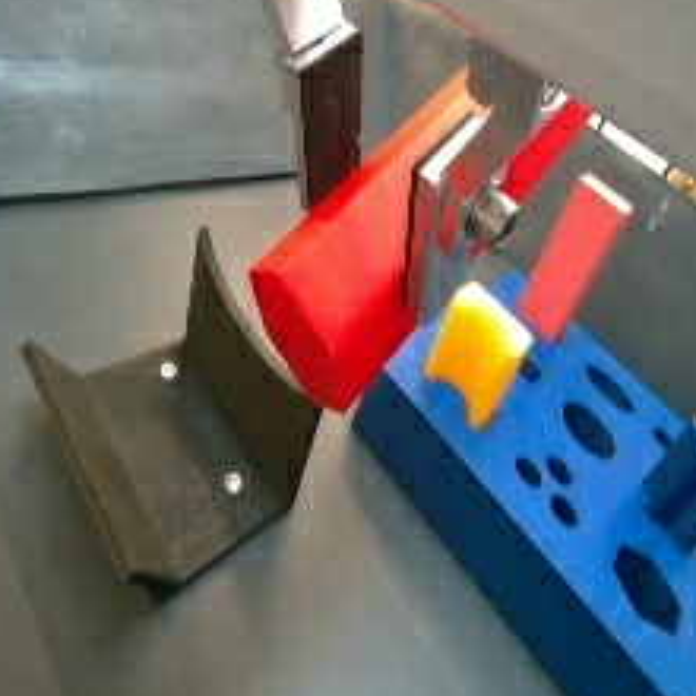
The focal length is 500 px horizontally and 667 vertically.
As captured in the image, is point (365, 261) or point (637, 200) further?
point (637, 200)

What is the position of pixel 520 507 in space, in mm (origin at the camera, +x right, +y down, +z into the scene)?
(102, 71, 292)

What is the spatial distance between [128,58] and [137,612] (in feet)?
1.19

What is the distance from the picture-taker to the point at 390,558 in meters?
0.30

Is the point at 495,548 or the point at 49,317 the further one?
the point at 49,317

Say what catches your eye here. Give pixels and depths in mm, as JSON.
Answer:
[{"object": "dark fixture", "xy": [156, 438], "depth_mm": 290}, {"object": "tall red block", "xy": [571, 248], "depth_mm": 394}, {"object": "blue board", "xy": [590, 514], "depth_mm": 309}, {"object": "yellow notched block", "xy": [472, 349], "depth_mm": 321}]

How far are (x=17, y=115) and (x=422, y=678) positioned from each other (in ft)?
1.35

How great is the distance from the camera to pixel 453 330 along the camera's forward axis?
320 mm

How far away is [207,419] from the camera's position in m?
0.31

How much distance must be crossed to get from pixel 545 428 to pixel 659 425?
5.12 inches

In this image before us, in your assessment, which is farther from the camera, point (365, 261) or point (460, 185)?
point (365, 261)

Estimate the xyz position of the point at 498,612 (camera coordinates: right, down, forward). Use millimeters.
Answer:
(93, 122, 305)

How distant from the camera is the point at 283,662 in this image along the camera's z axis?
247 millimetres

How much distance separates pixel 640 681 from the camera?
0.831 feet

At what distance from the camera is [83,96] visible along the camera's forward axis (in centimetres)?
40.8

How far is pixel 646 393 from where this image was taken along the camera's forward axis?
0.43m

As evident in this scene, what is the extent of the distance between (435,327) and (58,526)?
25.9cm

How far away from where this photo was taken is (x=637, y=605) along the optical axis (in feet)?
1.02
